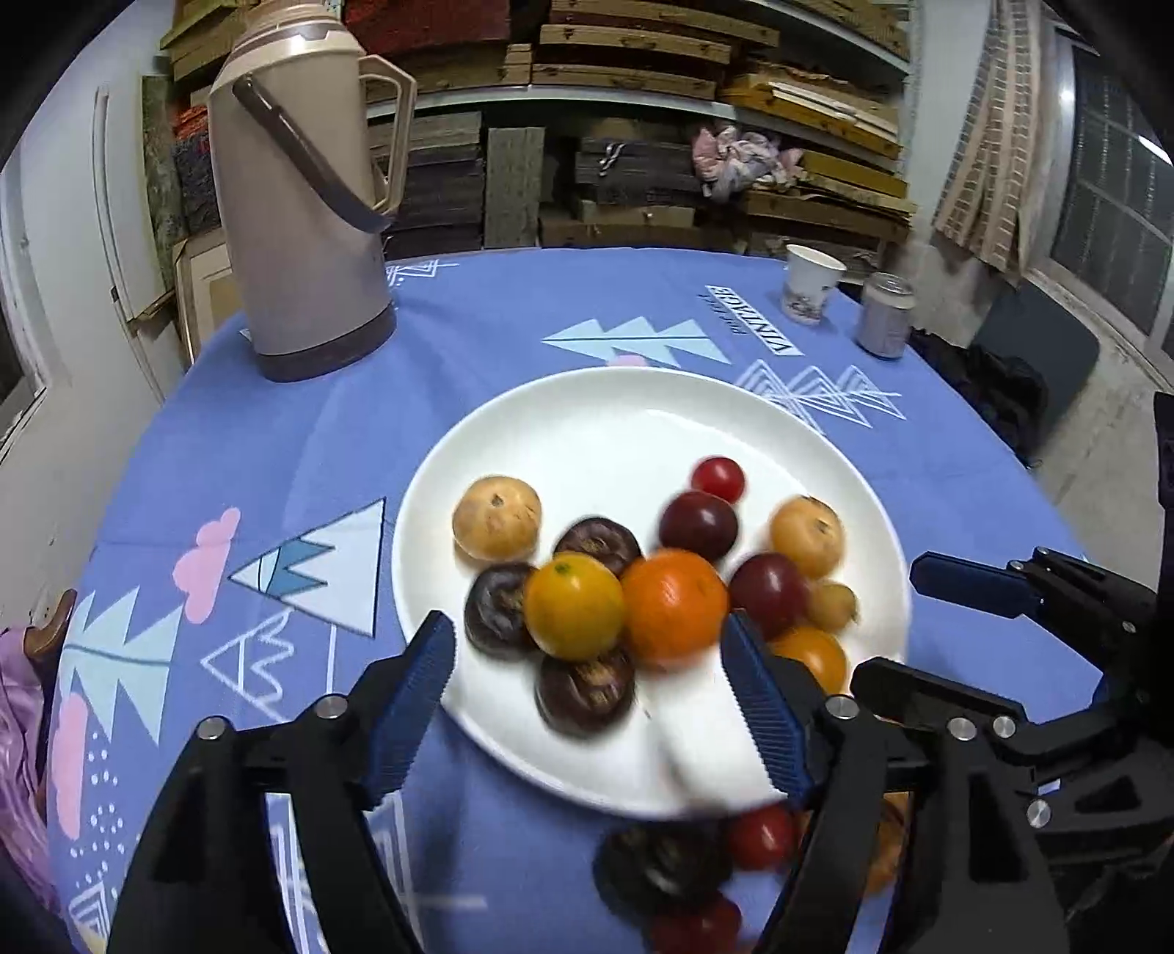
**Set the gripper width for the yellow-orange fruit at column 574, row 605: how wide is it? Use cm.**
about 3.6 cm

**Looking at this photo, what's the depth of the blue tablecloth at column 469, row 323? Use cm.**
about 40.5 cm

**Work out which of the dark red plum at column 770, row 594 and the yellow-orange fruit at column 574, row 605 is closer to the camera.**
the yellow-orange fruit

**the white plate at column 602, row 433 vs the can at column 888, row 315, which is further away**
the can

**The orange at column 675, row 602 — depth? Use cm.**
about 16.3 cm

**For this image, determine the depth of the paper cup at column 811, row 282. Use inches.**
about 16.8 in

